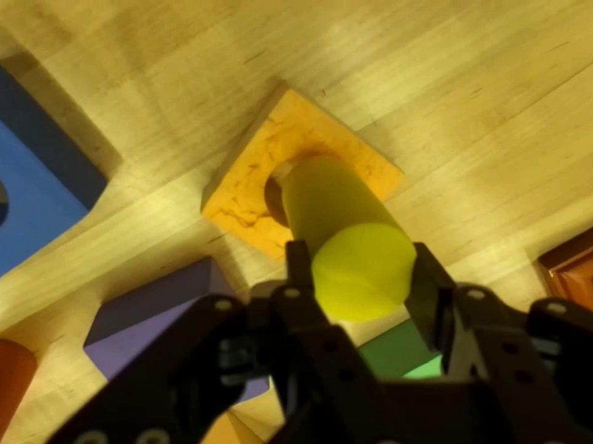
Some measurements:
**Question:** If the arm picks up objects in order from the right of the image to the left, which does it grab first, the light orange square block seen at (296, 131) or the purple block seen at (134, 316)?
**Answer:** the light orange square block

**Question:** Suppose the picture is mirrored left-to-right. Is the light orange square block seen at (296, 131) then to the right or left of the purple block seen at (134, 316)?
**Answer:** left

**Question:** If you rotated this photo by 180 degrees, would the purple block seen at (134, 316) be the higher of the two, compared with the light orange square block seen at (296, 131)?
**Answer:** yes

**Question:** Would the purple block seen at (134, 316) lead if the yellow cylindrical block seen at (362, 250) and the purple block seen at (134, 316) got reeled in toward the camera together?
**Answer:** no

